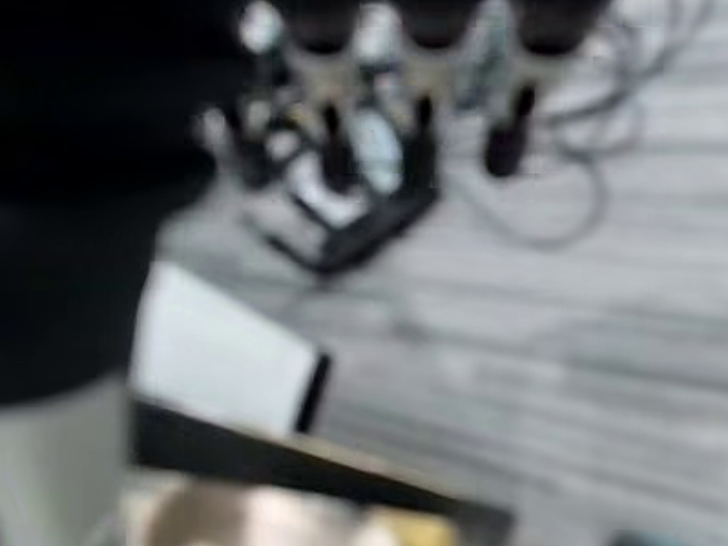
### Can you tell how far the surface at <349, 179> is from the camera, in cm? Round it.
19 centimetres or so.

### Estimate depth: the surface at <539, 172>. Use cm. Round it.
About 80 centimetres.

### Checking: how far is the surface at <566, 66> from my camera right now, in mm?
It's roughly 120 millimetres from the lens.

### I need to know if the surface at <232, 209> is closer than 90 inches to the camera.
yes

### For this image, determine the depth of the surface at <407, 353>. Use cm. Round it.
I'd say 78 centimetres.

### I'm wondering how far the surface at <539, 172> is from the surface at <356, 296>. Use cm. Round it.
The distance is about 32 centimetres.

